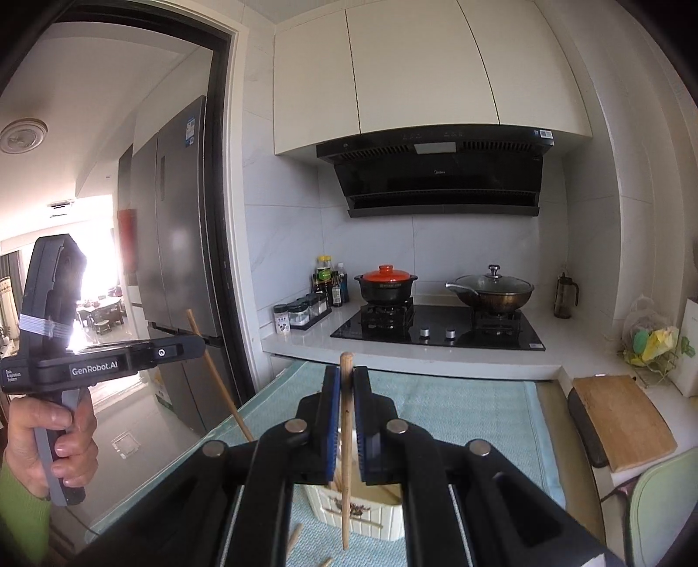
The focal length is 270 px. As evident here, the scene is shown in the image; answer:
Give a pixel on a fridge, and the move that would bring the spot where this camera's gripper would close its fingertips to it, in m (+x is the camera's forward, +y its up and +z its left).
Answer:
(179, 217), offset (0.829, 0.399, 0.718)

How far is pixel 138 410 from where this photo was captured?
1728mm

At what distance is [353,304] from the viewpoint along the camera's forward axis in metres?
1.342

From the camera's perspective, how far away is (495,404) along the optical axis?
57.4 centimetres

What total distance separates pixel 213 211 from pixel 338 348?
2.135 feet

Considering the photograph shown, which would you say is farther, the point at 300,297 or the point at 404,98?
the point at 300,297

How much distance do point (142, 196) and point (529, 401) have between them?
1902mm

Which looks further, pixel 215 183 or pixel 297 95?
pixel 297 95

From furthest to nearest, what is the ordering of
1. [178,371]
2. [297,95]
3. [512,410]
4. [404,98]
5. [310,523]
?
[178,371] → [297,95] → [404,98] → [512,410] → [310,523]

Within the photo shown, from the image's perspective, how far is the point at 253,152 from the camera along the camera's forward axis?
0.865m

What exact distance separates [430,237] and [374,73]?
779 millimetres

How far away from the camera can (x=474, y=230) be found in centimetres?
110.3

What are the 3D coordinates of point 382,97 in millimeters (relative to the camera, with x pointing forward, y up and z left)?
(752, 737, -137)

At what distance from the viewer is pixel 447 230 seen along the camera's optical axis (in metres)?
1.156

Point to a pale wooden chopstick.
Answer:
(346, 457)

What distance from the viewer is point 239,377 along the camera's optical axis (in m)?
1.012

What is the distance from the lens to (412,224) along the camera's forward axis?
47.88 inches

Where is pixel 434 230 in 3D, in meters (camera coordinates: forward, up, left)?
(1.182, 0.333, -0.422)

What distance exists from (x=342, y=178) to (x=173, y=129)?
0.861 metres
